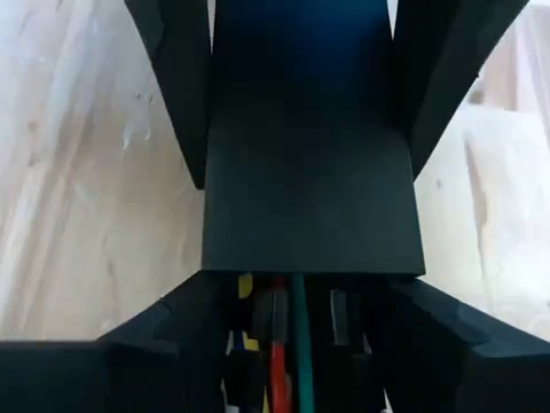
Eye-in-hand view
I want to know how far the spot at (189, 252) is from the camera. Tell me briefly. Depth: 5.1 inches.
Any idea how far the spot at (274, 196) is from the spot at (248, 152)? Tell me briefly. Best guess: 0.5 inches.
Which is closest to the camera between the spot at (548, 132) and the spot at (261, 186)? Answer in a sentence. The spot at (261, 186) is closer.
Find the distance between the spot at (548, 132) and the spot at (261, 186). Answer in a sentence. The distance is about 6.6 inches.
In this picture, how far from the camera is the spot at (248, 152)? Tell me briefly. Approximately 3.6 inches.
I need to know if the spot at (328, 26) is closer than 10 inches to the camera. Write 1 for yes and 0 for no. 1
